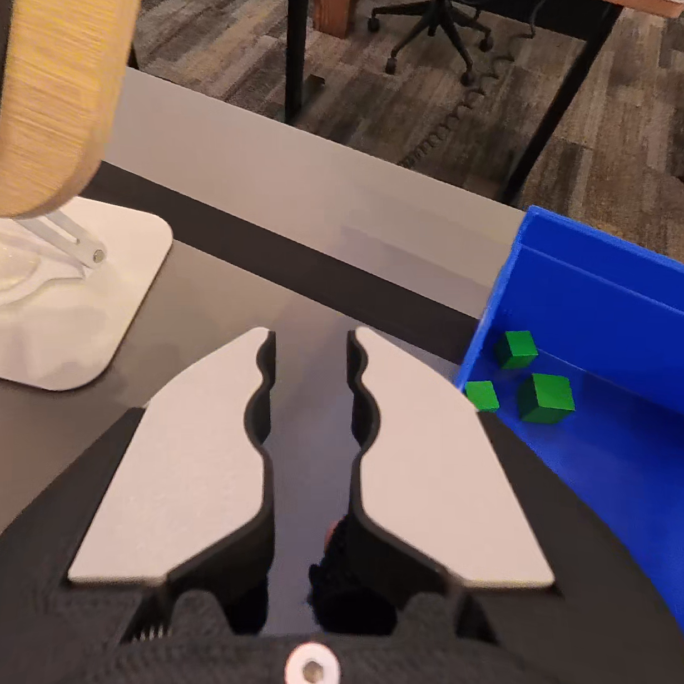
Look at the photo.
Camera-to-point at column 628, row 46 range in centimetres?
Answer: 287.4
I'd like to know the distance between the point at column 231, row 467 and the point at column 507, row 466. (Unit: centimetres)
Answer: 5.0
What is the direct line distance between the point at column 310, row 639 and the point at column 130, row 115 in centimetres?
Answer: 51.0
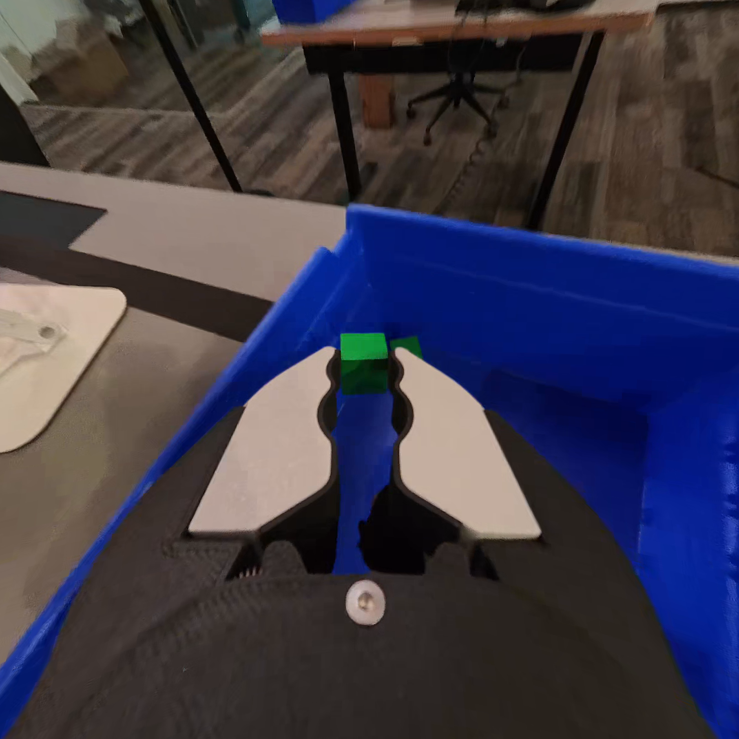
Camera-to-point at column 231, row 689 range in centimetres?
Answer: 4.0
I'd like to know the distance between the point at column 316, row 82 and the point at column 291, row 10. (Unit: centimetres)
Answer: 225.6
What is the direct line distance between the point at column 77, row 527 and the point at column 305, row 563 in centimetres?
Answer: 16.2
